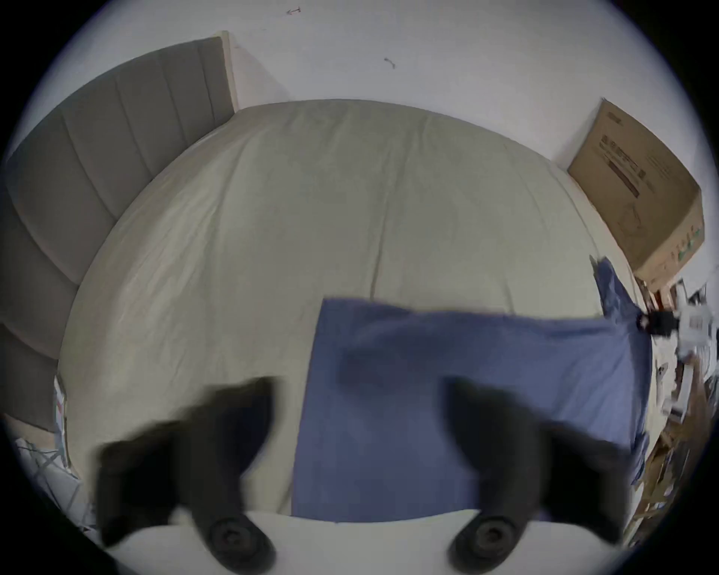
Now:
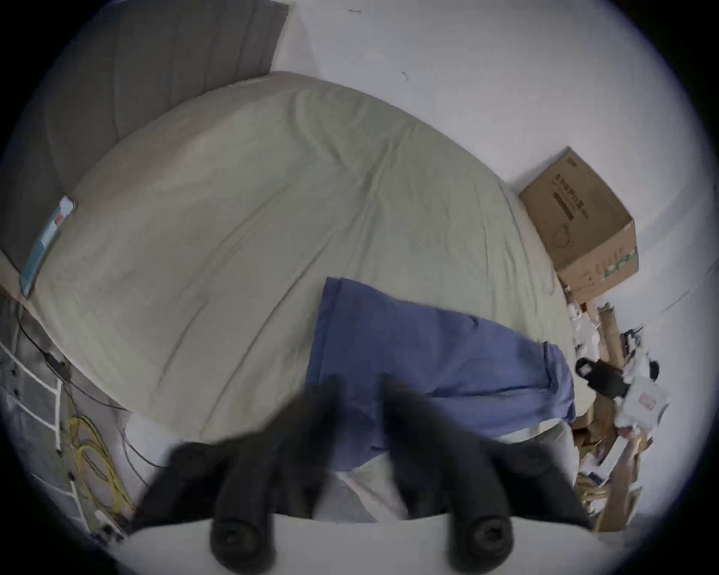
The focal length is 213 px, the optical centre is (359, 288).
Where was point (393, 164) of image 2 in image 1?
[394, 229]
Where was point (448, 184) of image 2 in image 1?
[498, 221]
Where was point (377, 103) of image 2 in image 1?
[364, 108]
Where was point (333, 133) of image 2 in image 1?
[281, 205]
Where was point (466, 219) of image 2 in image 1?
[539, 294]
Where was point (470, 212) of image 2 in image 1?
[541, 269]
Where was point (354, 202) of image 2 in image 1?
[310, 403]
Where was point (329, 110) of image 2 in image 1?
[285, 152]
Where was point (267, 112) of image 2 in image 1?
[193, 203]
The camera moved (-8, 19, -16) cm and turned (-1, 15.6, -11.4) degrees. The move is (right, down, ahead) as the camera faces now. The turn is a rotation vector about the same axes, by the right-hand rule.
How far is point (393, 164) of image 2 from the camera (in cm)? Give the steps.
Same point in image 1: (394, 229)
Lens distortion: too large to triangulate
Depth by eye ≈ 38.7 cm
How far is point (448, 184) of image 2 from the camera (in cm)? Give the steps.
Same point in image 1: (498, 221)
Lens distortion: too large to triangulate
Depth by eye ≈ 46.1 cm
